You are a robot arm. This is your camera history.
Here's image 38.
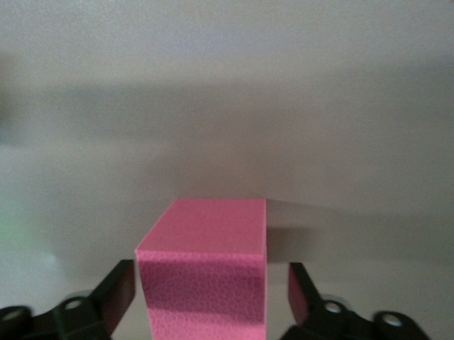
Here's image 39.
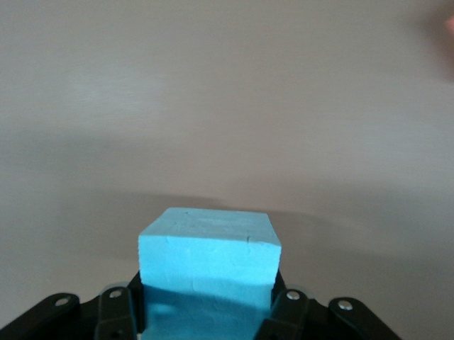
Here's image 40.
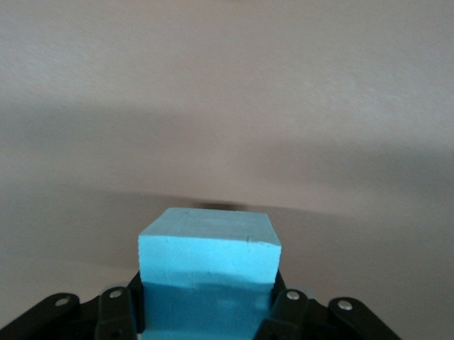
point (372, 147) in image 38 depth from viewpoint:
0.15 meters.
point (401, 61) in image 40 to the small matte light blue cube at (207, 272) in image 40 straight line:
0.18 meters.
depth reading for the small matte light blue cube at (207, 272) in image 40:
0.13 meters.
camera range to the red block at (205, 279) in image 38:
0.12 meters.
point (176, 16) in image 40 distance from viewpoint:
0.17 meters.
